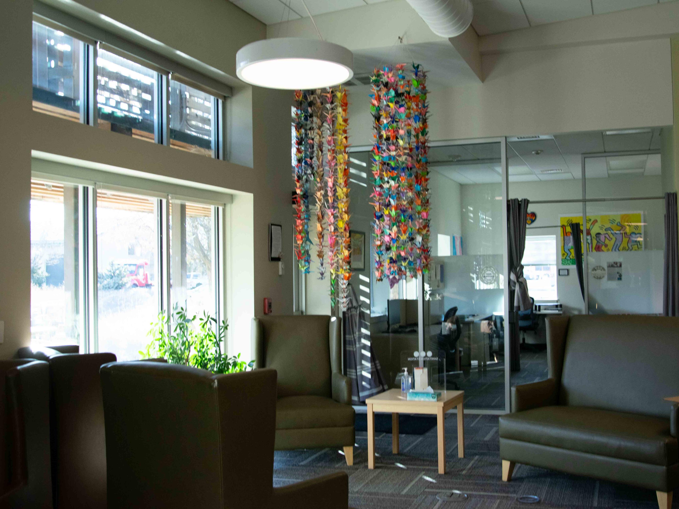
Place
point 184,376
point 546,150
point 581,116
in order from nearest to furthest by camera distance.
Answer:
point 184,376
point 581,116
point 546,150

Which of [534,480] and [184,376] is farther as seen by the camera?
[534,480]

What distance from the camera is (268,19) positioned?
227 inches

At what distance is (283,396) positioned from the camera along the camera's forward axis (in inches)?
201

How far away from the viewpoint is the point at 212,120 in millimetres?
5660

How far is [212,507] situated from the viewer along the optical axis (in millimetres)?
2137

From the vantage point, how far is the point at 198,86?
17.5 feet

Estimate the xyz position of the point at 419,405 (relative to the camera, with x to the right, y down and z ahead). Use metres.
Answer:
(0.56, 1.06, 4.46)

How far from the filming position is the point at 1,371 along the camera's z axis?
276 cm

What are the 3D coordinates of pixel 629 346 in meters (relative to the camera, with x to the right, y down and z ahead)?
(1.98, 0.63, 4.30)

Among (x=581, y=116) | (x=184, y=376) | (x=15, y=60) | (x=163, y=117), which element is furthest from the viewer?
(x=581, y=116)

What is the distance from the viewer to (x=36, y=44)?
12.9 ft

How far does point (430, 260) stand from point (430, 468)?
7.20 ft

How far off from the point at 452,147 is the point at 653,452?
12.3ft

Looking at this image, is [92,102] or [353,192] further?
[353,192]

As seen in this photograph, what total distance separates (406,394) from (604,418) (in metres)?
1.41

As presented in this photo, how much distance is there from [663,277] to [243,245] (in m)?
3.96

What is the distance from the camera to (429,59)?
18.6ft

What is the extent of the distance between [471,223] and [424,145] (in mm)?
1274

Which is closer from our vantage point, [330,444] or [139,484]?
[139,484]

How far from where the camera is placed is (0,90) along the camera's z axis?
11.2 ft

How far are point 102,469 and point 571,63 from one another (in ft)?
17.3

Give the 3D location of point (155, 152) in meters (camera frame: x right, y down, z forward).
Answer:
(-1.31, -0.73, 4.56)
